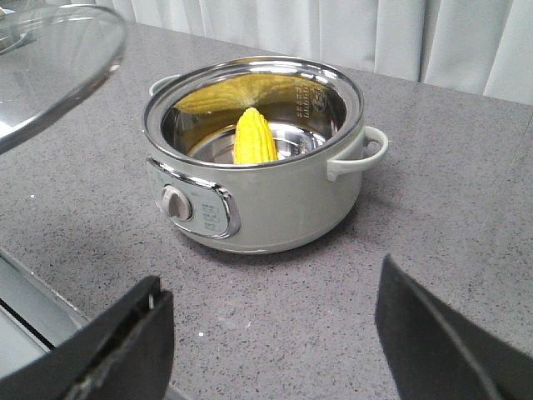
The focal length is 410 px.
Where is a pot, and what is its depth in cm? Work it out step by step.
Pixel: (275, 206)
Endpoints: (149, 177), (380, 131)
Size in pixels = sqrt((380 - 149)^2 + (177 - 131)^2) = 236 px
Real size: about 24.0 cm
Distance from the camera = focal length * real size / size in pixels = 410 * 24.0 / 236 = 41.7 cm
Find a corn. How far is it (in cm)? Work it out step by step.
Pixel: (254, 141)
Endpoints: (234, 136), (272, 134)
Size in pixels = sqrt((272 - 234)^2 + (136 - 134)^2) = 38 px
Real size: about 4.5 cm
Distance from the camera = focal length * real size / size in pixels = 410 * 4.5 / 38 = 48.6 cm
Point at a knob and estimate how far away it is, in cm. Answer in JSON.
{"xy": [175, 202], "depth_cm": 40.3}
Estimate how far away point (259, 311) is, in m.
0.403
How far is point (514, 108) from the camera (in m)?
0.647
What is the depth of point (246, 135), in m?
0.476
